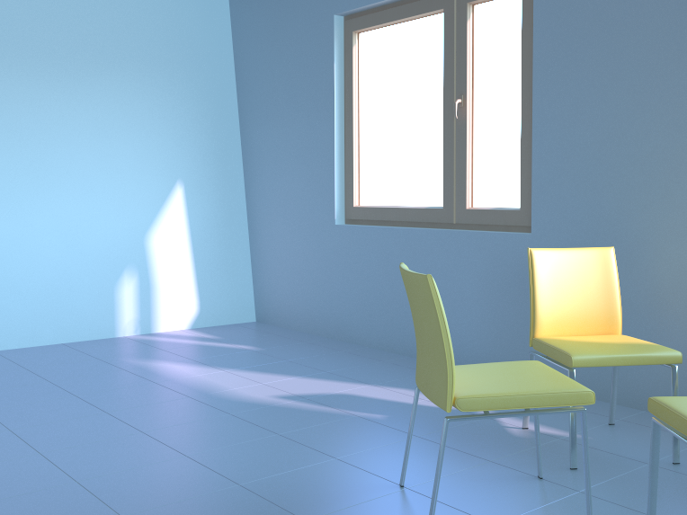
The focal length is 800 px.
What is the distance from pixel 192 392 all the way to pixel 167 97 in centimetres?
242

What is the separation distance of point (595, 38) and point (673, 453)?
5.72 feet

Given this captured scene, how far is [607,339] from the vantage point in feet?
9.60

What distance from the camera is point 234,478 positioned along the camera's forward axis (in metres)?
2.57

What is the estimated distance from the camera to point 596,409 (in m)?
3.36

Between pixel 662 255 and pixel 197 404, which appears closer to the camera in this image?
pixel 662 255

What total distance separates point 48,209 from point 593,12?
3.25m

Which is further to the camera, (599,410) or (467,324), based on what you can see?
(467,324)

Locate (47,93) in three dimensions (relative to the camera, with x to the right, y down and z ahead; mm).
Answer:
(-1808, -1004, 4826)

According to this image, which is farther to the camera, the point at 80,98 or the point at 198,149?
the point at 198,149

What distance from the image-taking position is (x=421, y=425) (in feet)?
10.3

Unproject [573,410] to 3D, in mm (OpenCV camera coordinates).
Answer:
(620, 412, 2169)

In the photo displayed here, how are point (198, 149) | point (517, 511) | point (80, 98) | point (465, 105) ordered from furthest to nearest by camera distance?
1. point (198, 149)
2. point (80, 98)
3. point (465, 105)
4. point (517, 511)

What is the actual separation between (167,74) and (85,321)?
5.68 feet

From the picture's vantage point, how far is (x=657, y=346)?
9.01 feet

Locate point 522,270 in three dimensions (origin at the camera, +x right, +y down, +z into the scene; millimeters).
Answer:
(848, 59, 3781)

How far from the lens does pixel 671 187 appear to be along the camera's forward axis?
318 cm

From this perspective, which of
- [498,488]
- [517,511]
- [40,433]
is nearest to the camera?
[517,511]

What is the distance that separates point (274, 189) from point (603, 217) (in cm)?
252

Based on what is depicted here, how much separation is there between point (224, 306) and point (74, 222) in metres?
1.17

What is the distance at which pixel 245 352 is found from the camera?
456 cm

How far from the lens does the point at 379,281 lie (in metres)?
4.58

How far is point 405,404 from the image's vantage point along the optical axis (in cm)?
346
